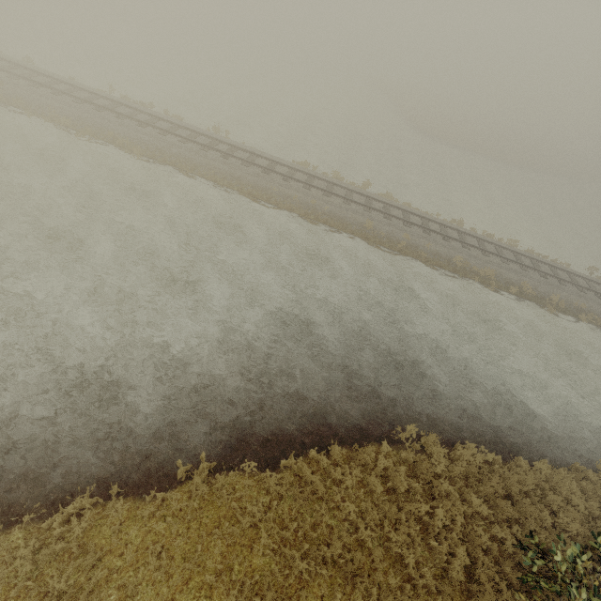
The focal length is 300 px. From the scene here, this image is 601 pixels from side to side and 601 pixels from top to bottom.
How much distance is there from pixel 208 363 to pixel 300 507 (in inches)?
204

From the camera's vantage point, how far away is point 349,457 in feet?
30.9

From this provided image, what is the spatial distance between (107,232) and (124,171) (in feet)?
19.0

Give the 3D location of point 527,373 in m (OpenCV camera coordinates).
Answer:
(11.01, 3.53, 14.59)

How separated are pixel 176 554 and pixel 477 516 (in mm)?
8615

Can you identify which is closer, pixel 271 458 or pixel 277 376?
pixel 271 458

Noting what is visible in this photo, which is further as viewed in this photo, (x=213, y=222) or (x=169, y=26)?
(x=169, y=26)

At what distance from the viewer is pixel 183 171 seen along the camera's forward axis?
1847 centimetres

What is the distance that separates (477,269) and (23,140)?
90.8ft

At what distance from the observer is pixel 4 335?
9.33 meters

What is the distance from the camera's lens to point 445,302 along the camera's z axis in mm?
16719

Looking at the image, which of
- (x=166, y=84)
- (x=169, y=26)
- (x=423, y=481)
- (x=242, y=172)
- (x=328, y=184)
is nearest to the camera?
(x=423, y=481)

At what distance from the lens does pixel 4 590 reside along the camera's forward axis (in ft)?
19.4

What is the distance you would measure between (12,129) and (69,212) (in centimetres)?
892

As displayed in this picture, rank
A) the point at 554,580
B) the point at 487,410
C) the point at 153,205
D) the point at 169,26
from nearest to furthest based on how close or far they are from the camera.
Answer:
the point at 554,580 < the point at 487,410 < the point at 153,205 < the point at 169,26

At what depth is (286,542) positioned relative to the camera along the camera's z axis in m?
7.58

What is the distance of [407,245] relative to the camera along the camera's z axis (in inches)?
745

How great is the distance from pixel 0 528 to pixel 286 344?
859cm

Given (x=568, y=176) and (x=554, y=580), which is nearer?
(x=554, y=580)

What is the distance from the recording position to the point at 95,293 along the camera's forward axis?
11.2 metres
